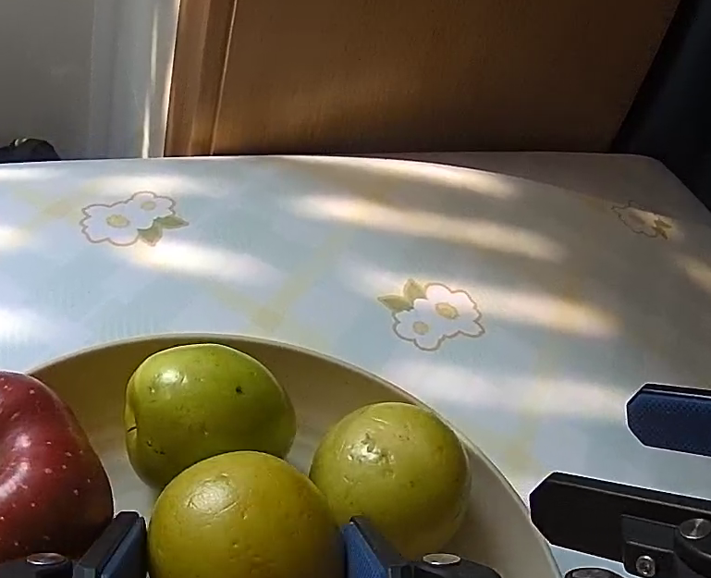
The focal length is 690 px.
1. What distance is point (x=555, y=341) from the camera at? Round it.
about 31 cm
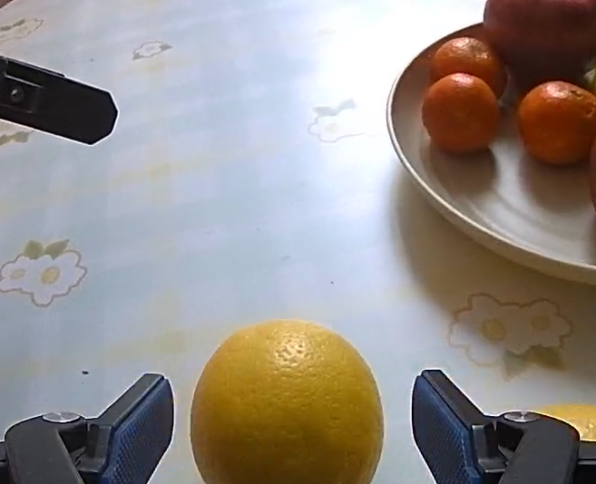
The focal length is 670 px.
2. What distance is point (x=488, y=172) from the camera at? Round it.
about 30 cm
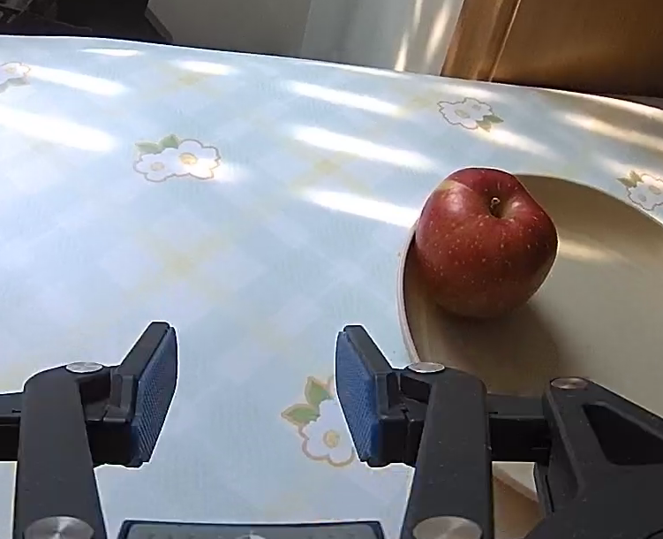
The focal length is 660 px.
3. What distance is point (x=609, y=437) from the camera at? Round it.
about 9 cm
